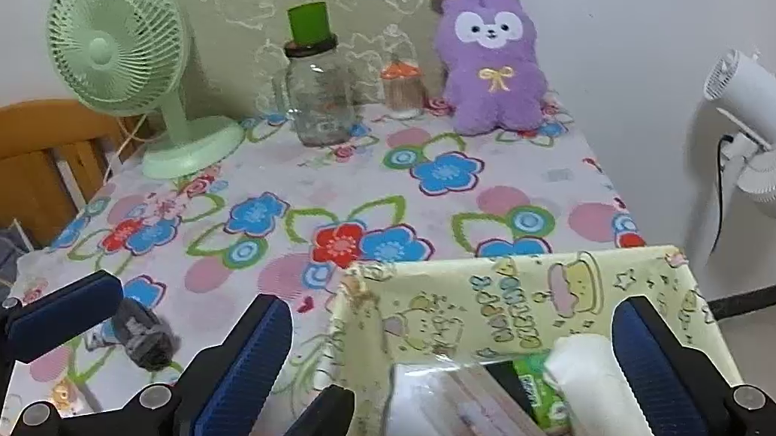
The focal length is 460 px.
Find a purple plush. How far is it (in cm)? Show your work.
Location: (485, 37)
Edges: (447, 67), (535, 53)
Span in pixels = sqrt((535 - 447)^2 + (67 - 53)^2) = 89 px
Actual span ≈ 11.9 cm
Depth = focal length * actual span / span in pixels = 460 * 11.9 / 89 = 61.5 cm
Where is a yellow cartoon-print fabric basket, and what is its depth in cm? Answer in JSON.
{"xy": [514, 305], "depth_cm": 26.2}
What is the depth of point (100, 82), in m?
0.445
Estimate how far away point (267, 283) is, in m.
0.386
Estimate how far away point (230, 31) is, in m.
0.653
